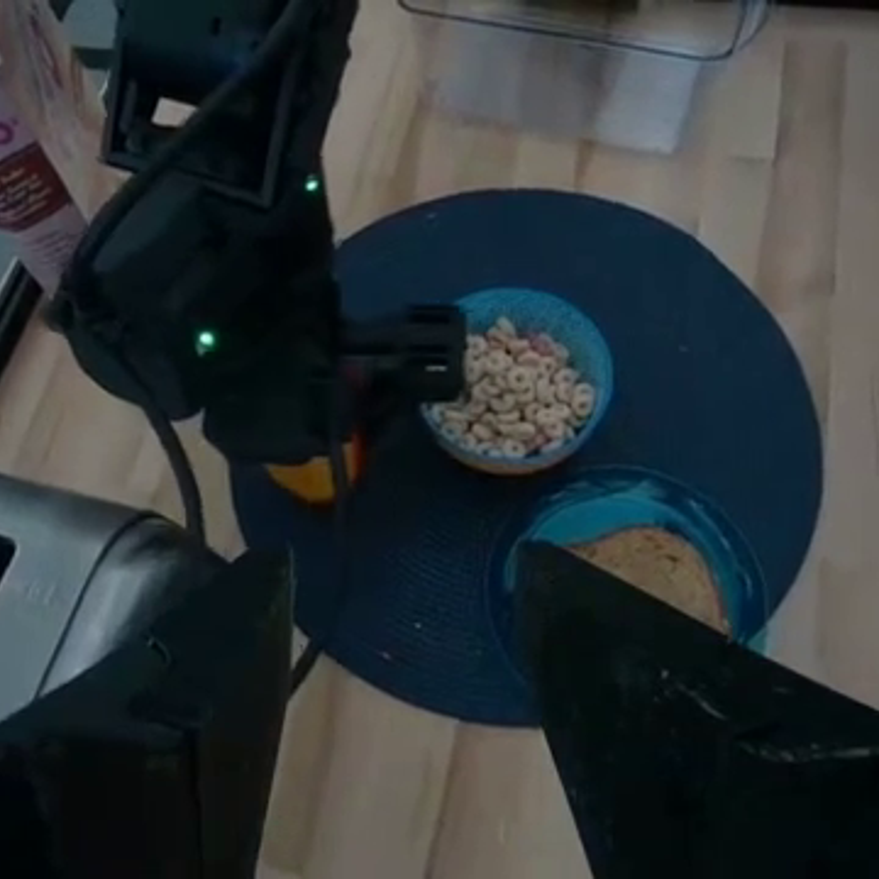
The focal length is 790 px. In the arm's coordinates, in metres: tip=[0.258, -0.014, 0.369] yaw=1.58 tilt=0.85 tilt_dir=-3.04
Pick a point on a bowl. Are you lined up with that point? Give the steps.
Bowl: at (540, 313)
Going straight down, the gripper lands at: (441, 802)
Offset right in the picture ≈ 0.081 m
Offset up in the picture ≈ 0.279 m
Picture right, in the arm's axes = (cos(yaw), sin(yaw)) = (cos(1.58), sin(1.58)) = (-0.009, 1.000)
Picture up, in the arm's axes = (-sin(yaw), cos(yaw)) = (-1.000, -0.009)
Move = offset right × picture right + offset up × picture up = 0.081 × (-0.009, 1.000) + 0.279 × (-1.000, -0.009) = (-0.280, 0.078) m
New position = tip + move = (0.258, -0.014) + (-0.280, 0.078) = (-0.022, 0.064) m
Length of the move = √((-0.280)² + 0.078²) = 0.291 m
Lined up (within 0.02 m)? 0.291 ≥ 0.02, so no
